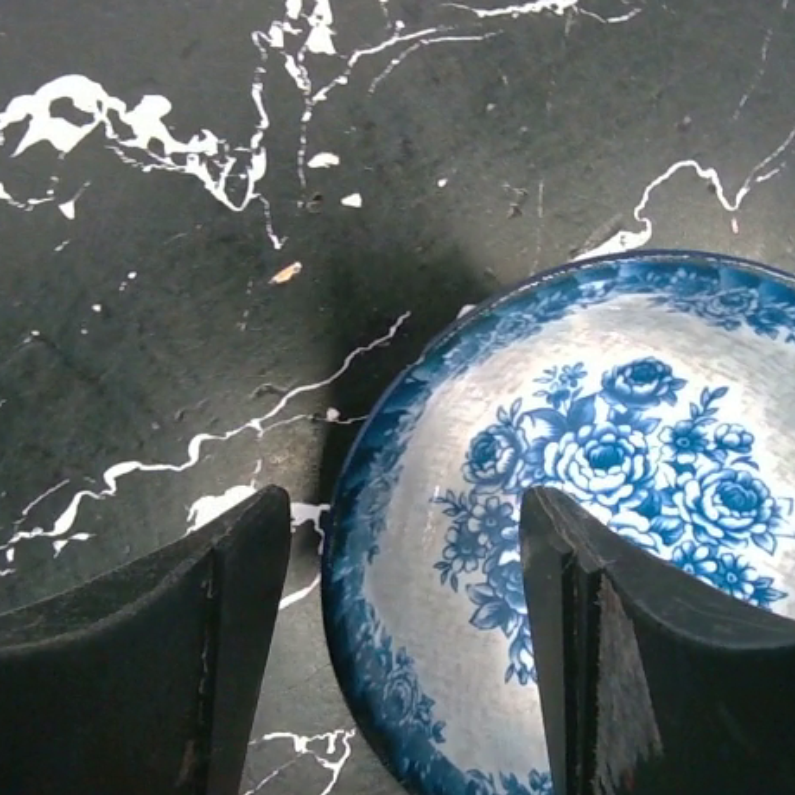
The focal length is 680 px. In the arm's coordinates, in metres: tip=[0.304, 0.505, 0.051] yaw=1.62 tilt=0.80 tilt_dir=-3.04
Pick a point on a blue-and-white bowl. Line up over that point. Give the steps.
Blue-and-white bowl: pixel (714, 405)
Going straight down, the gripper lands at: (404, 497)
Error right in the image ≈ 0.069 m
Error up in the image ≈ 0.021 m
Image right, in the arm's axes = (cos(yaw), sin(yaw)) = (cos(1.62), sin(1.62)) = (-0.049, 0.999)
Image up, in the arm's axes = (-sin(yaw), cos(yaw)) = (-0.999, -0.049)
Move = error right · image right + error up · image up = 0.069 · (-0.049, 0.999) + 0.021 · (-0.999, -0.049) = (-0.024, 0.068) m
Goal = tip + move = (0.304, 0.505) + (-0.024, 0.068) = (0.280, 0.573) m
Distance to move = √((-0.024)² + 0.068²) = 0.072 m
Already lined up (within 0.02 m)? 0.072 ≥ 0.02, so no
